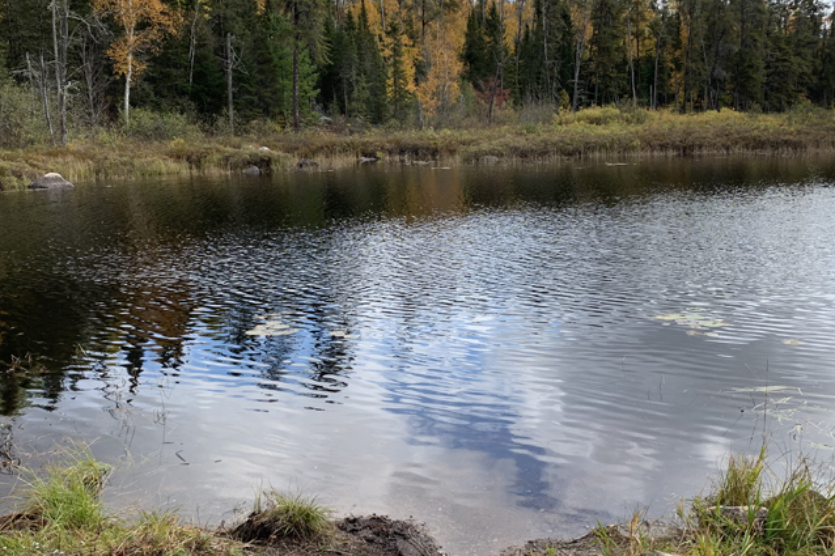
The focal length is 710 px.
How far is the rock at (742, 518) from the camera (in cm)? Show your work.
Opposite edges: (710, 507), (765, 523)
Physical span ≈ 37.1 cm
Span in pixels = √((765 - 710)² + (523 - 507)²) = 57 px
Distance = focal length · physical span / span in pixels = 710 · 37.1 / 57 = 462.1 cm
